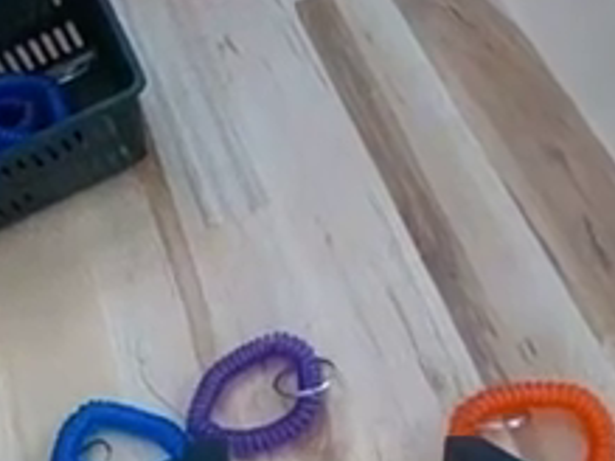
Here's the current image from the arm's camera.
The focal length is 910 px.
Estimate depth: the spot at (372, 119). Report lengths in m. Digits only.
0.418
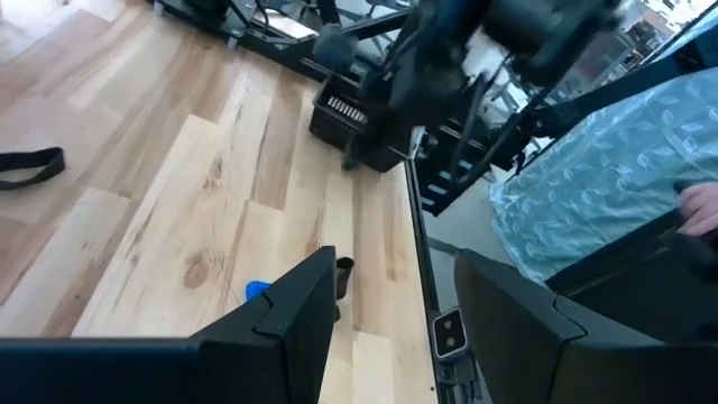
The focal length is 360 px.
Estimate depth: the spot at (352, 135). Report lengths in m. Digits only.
0.503
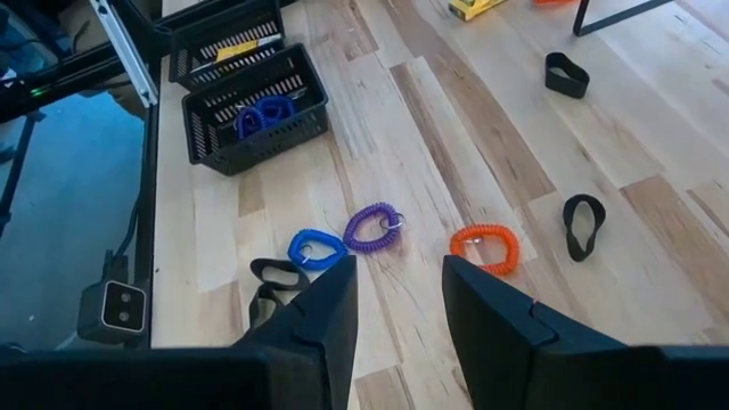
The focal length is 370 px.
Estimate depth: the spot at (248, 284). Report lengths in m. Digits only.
0.356
